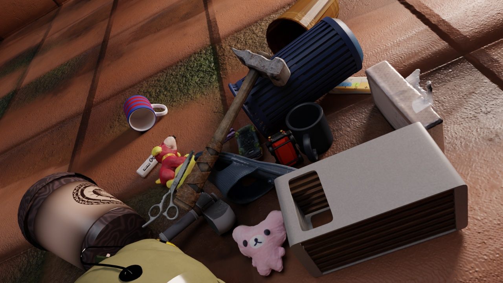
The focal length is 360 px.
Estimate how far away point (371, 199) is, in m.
0.467
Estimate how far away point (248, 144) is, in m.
0.750
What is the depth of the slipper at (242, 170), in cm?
66.2
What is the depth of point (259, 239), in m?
0.562
